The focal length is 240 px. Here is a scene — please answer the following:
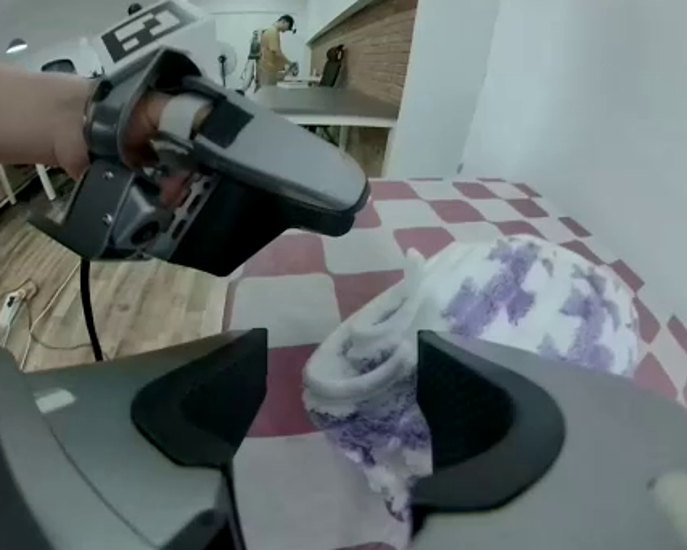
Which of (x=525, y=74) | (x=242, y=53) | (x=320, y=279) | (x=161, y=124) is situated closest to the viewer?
(x=161, y=124)

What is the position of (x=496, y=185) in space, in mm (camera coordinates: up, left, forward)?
(179, -336, 453)

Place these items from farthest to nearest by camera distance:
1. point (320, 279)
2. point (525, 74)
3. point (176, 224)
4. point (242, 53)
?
point (242, 53)
point (525, 74)
point (320, 279)
point (176, 224)

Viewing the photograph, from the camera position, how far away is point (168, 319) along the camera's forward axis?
929mm

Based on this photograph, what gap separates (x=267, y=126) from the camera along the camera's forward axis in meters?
0.099

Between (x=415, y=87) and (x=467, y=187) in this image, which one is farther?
(x=415, y=87)

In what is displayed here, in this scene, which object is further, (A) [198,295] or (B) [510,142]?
(A) [198,295]

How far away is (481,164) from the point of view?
52.4cm

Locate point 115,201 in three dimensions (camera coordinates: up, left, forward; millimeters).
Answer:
(32, 124, 97)

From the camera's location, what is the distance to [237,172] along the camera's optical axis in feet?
0.334

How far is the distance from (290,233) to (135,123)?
20.2 centimetres

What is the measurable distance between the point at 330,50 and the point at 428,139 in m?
2.389

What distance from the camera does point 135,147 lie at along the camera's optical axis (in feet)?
0.319

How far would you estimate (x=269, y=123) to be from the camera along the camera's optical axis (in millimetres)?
98

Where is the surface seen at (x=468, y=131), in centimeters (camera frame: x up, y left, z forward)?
(32.2, -30.1, 46.3)

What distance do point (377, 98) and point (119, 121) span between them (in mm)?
1727

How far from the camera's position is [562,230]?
0.352 meters

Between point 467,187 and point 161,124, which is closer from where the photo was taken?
point 161,124

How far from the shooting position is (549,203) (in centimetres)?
42.6

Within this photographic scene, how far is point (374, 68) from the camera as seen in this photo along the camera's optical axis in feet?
4.266

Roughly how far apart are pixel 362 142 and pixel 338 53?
3.797ft

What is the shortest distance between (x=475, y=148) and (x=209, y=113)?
23.63 inches

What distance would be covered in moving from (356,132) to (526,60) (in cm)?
178.7
